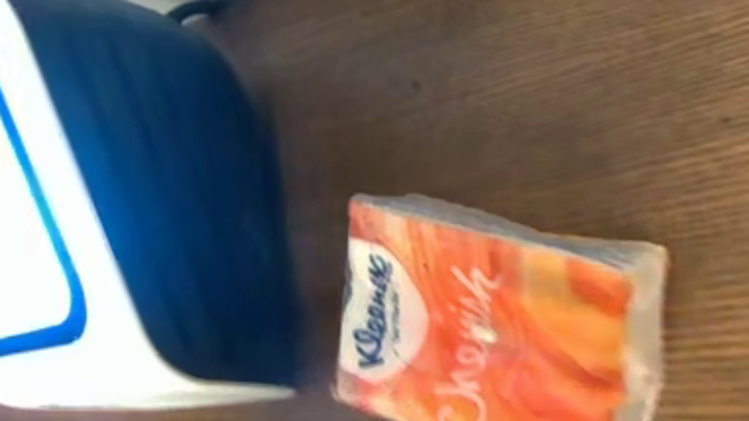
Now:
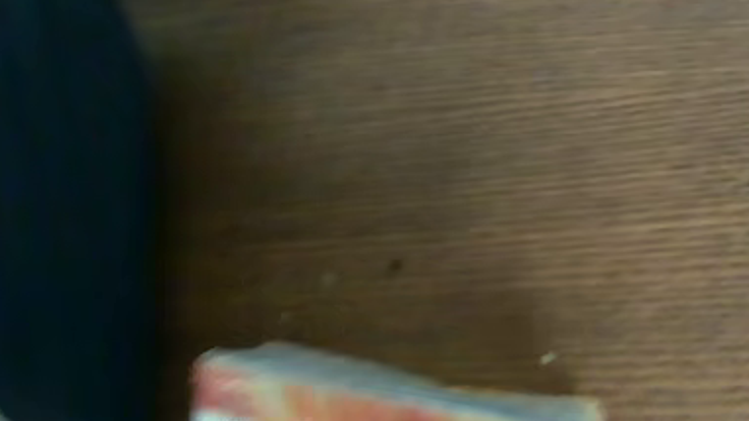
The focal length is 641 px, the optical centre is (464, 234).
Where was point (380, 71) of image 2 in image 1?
[414, 71]
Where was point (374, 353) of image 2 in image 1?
hidden
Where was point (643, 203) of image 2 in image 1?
[629, 153]
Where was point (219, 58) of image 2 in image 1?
[301, 81]
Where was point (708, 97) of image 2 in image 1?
[680, 45]
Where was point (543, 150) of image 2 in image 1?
[543, 118]
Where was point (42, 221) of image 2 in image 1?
[183, 237]
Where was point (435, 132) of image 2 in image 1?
[459, 116]
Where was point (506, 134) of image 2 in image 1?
[513, 109]
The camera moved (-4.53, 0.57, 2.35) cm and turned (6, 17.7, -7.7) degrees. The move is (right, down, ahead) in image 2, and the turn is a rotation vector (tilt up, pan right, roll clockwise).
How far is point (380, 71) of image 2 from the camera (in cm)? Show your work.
Same point in image 1: (414, 71)
Lens distortion: small
With the camera's turn undone = (414, 71) rotated by (-6, -17.7, 7.7) degrees = (227, 113)
Shift in x = 227 − 380 = -153 px
Pixels from centre = 227 − 464 = -237 px
Depth = (focal length × move right − pixels from centre × move ahead) ÷ shift = (641 × (-4.53) − (-237) × 2.35) ÷ (-153) = (-2903.73 − (-556.95)) ÷ (-153) = -2346.78 ÷ (-153) = 15.3 cm
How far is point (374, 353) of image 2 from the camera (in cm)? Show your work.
Same point in image 1: hidden, so can't triangulate
Depth by eye ≈ 14.0 cm
